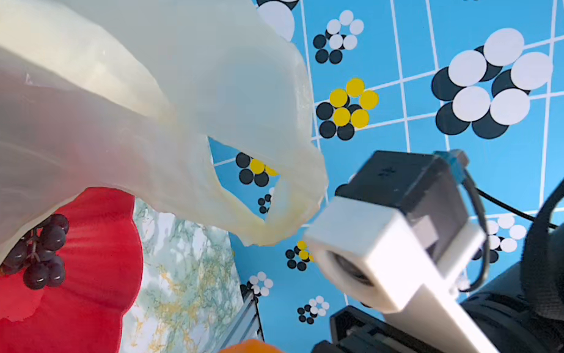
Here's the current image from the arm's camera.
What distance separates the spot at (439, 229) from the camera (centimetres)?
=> 14.5 cm
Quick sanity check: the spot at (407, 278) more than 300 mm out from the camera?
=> No
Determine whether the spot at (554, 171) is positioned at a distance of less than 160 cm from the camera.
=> Yes
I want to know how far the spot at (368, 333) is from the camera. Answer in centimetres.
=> 20.0 cm
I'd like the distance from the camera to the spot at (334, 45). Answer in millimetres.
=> 702 mm
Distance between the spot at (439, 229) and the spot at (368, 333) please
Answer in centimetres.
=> 7.7 cm
